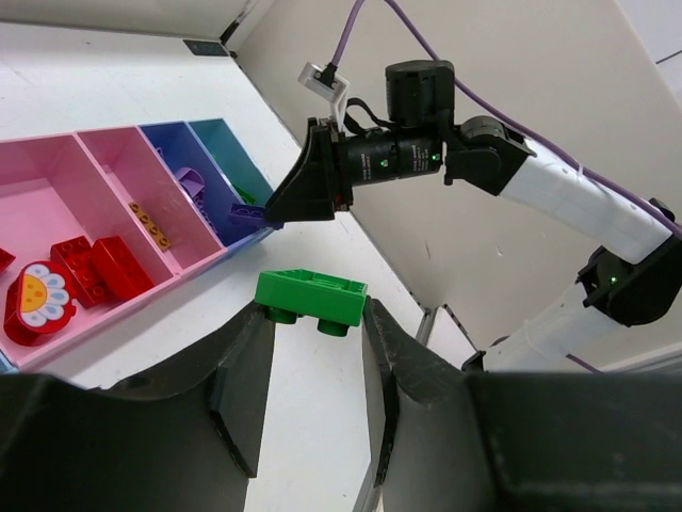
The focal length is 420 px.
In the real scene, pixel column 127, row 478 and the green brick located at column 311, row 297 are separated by 0.074 m, point to point.
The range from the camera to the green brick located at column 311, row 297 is 0.121 m.
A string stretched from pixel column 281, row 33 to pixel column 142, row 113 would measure 0.439 m.
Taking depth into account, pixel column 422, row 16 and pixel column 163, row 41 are 0.460 m apart.
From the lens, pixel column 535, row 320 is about 0.585 m away.
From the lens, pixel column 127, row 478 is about 0.052 m away.
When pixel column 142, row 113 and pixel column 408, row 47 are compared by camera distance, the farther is pixel column 408, row 47.
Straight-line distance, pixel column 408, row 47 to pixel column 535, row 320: 0.552 m.
